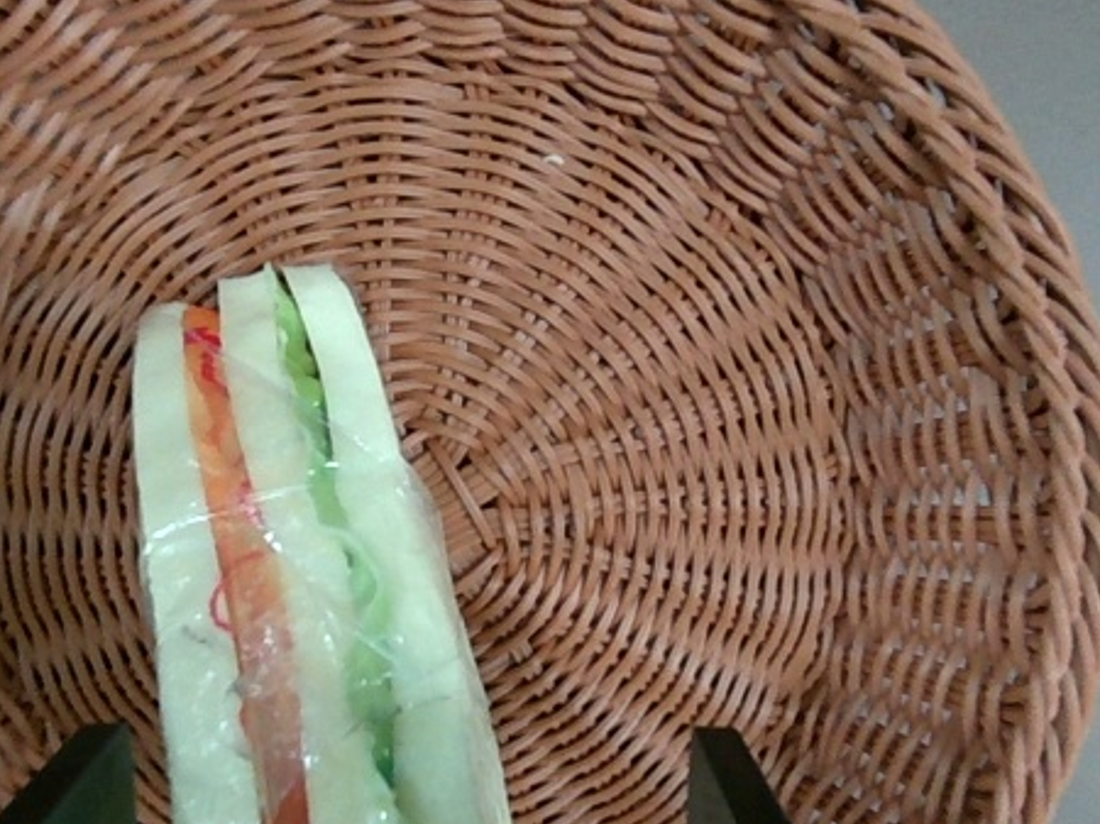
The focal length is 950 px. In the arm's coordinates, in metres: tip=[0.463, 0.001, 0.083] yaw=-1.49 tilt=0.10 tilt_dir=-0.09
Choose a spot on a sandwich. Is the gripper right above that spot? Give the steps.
Sandwich: at (323, 673)
Where the gripper would land: (417, 744)
Offset right in the image ≈ -0.014 m
Offset up in the image ≈ 0.017 m
Image right, in the arm's axes = (cos(yaw), sin(yaw)) = (cos(-1.49), sin(-1.49)) = (0.081, -0.997)
Image up, in the arm's axes = (-sin(yaw), cos(yaw)) = (0.997, 0.081)
Move = offset right × image right + offset up × image up = -0.014 × (0.081, -0.997) + 0.017 × (0.997, 0.081) = (0.016, 0.015) m
Goal = tip + move = (0.463, 0.001) + (0.016, 0.015) = (0.479, 0.016) m
Distance to move = √(0.016² + 0.015²) = 0.022 m
Lined up (within 0.02 m)? 0.022 ≥ 0.02, so no
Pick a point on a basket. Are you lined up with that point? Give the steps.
Basket: at (749, 328)
Where the gripper would land: (417, 744)
Offset right in the image ≈ 0.077 m
Offset up in the image ≈ 0.074 m
Image right, in the arm's axes = (cos(yaw), sin(yaw)) = (cos(-1.49), sin(-1.49)) = (0.081, -0.997)
Image up, in the arm's axes = (-sin(yaw), cos(yaw)) = (0.997, 0.081)
Move = offset right × image right + offset up × image up = 0.077 × (0.081, -0.997) + 0.074 × (0.997, 0.081) = (0.080, -0.071) m
Goal = tip + move = (0.463, 0.001) + (0.080, -0.071) = (0.543, -0.070) m
Distance to move = √(0.080² + (-0.071)²) = 0.107 m
Lined up (within 0.02 m)? 0.107 ≥ 0.02, so no
